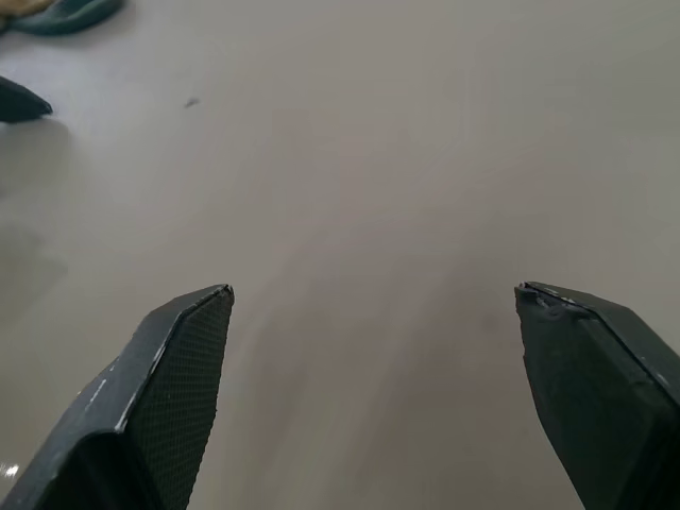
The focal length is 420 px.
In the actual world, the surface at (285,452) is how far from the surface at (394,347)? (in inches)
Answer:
Roughly 1.6 in.
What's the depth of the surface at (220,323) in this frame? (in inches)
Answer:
It's about 3.7 in away.
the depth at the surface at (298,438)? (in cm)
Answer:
Roughly 10.6 cm.
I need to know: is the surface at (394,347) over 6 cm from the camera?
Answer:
Yep.
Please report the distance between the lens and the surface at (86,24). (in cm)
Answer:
Its depth is about 30.7 cm.
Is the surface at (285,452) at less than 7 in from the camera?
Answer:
Yep.
